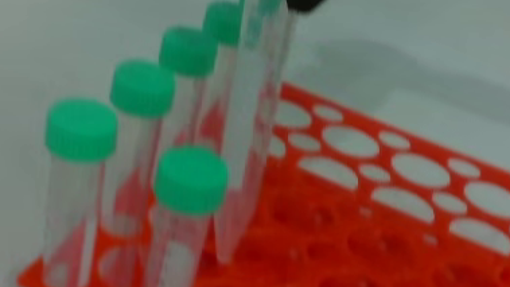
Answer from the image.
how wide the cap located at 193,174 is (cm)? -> about 1.9 cm
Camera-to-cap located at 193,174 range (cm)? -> about 22.8 cm
